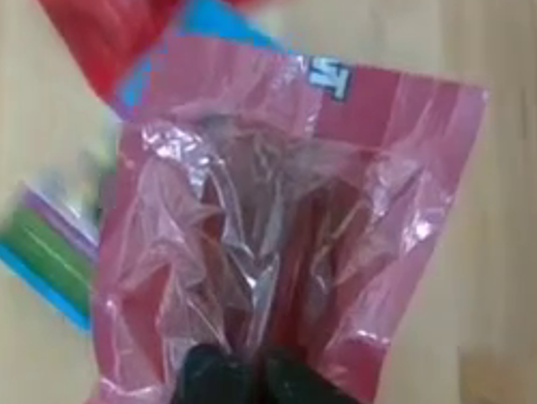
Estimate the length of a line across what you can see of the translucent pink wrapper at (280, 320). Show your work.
Real span ≈ 5.0 cm
Endpoints: (102, 255), (382, 358)
Span in pixels = √((382 - 102)² + (358 - 255)²) = 298 px
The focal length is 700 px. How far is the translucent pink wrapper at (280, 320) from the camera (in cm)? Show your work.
Distance from the camera = focal length × real span / span in pixels = 700 × 5.0 / 298 = 11.7 cm
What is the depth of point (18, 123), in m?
0.21
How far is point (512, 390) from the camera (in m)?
0.18
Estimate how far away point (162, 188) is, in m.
0.12
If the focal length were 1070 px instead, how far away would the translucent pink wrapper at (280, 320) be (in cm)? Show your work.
Distance from the camera = focal length × real span / span in pixels = 1070 × 5.0 / 298 = 18.0 cm
